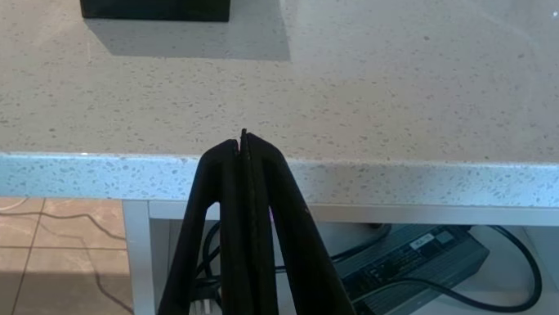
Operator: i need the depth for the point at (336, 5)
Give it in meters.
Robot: roughly 0.504 m
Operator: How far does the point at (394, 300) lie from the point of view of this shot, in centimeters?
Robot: roughly 68.2 cm
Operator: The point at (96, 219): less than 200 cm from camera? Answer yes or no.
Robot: yes
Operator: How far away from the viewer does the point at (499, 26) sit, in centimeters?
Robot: roughly 50.9 cm
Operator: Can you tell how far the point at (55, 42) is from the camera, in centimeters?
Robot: roughly 40.5 cm
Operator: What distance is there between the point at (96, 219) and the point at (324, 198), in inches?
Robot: roughly 43.5 in
